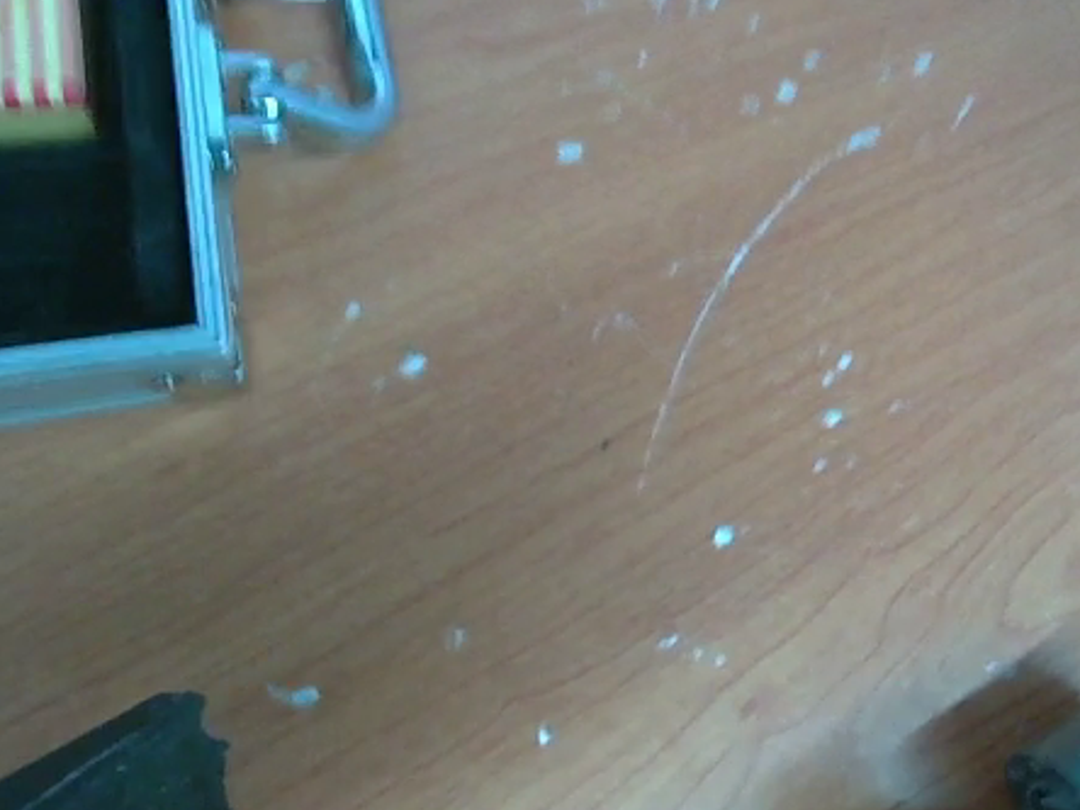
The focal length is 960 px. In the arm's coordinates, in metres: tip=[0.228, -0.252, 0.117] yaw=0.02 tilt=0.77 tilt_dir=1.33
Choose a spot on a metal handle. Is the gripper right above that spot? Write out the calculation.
Metal handle: pixel (280, 110)
Where the gripper would land: (536, 736)
Error right in the picture ≈ -0.060 m
Error up in the picture ≈ 0.124 m
Picture right, in the arm's axes = (cos(yaw), sin(yaw)) = (cos(0.02), sin(0.02)) = (1.000, 0.020)
Picture up, in the arm's axes = (-sin(yaw), cos(yaw)) = (-0.020, 1.000)
Move = error right * picture right + error up * picture up = -0.060 * (1.000, 0.020) + 0.124 * (-0.020, 1.000) = (-0.062, 0.123) m
Goal = tip + move = (0.228, -0.252) + (-0.062, 0.123) = (0.166, -0.129) m
Distance to move = sqrt((-0.062)^2 + 0.123^2) = 0.138 m
Lined up (within 0.02 m)? 0.138 >= 0.02, so no
